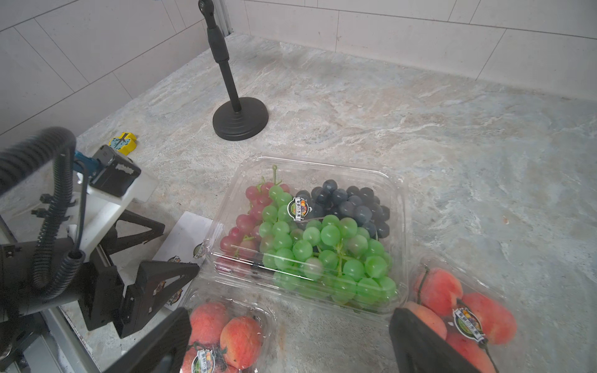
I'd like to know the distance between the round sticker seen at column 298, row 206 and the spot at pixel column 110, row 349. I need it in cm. Looks like 27.0 centimetres.
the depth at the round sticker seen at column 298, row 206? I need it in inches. About 8.3 inches from the camera.
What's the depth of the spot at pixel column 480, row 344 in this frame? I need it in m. 0.183 metres, roughly.
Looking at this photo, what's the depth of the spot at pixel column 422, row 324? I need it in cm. It's roughly 7.6 centimetres from the lens.
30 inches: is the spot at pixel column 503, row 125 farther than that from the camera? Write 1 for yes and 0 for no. 0
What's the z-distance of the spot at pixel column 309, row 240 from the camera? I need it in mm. About 206 millimetres from the camera.
